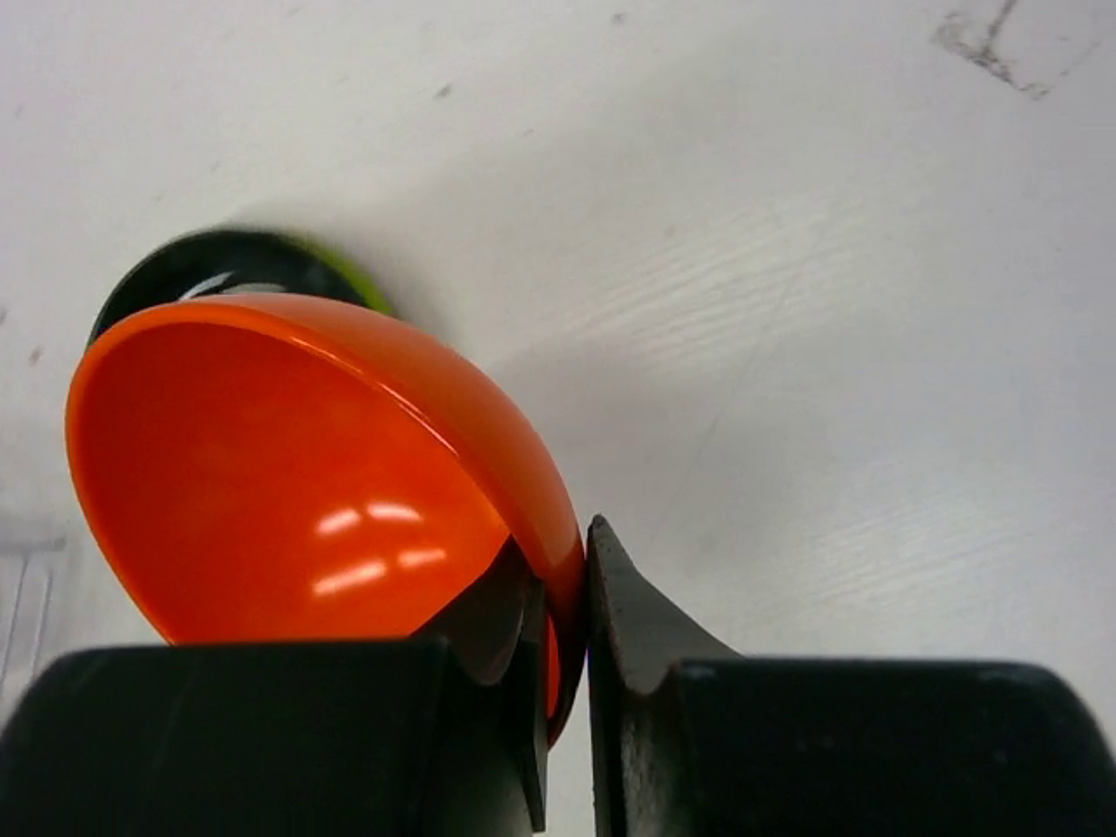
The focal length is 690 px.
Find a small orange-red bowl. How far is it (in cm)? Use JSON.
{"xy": [297, 469], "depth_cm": 16.4}
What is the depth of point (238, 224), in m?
0.306
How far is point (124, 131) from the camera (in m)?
0.314
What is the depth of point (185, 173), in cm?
31.0
